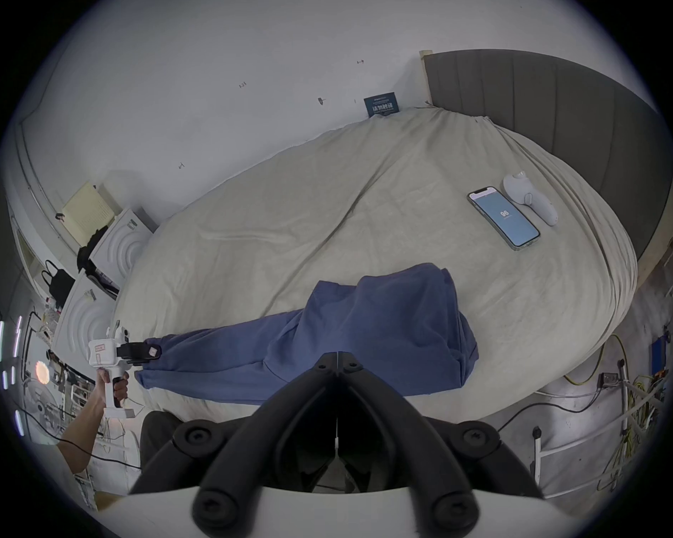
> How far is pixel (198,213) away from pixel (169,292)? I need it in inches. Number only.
20
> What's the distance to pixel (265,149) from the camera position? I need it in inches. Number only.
40
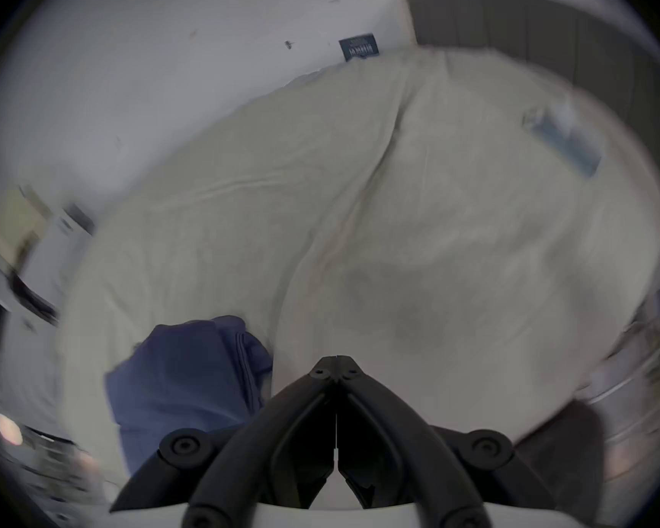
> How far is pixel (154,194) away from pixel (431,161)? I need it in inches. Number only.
20
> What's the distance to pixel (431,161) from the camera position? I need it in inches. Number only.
10
